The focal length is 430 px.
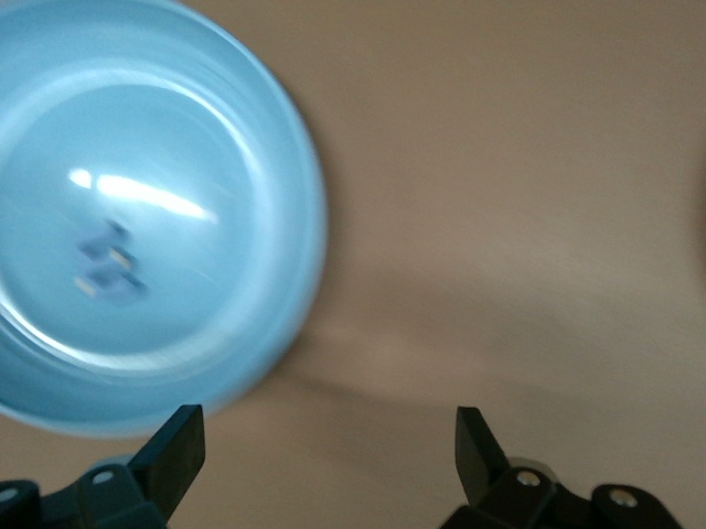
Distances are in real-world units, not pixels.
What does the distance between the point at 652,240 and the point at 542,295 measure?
0.067 m

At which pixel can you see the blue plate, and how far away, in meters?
(277, 166), 0.202 meters

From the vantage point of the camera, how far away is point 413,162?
8.63 inches

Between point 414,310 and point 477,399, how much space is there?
0.059 meters

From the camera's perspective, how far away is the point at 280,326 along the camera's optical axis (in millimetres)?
201

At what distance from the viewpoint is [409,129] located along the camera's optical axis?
218 millimetres

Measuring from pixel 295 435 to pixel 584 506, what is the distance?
15.4 centimetres

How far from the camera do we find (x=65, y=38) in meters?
0.195

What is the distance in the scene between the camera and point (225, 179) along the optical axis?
0.210 meters

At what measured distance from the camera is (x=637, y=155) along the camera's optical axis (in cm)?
22.5

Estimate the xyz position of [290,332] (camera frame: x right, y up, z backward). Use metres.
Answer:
(-0.031, -0.030, -0.201)

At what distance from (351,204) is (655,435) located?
0.210 m

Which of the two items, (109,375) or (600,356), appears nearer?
(109,375)

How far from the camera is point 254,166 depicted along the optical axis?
207 mm

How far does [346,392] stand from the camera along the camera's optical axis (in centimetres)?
22.4

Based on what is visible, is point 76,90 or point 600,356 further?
point 600,356

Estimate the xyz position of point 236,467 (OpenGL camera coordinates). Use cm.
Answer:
(-6.3, -10.5, -22.4)
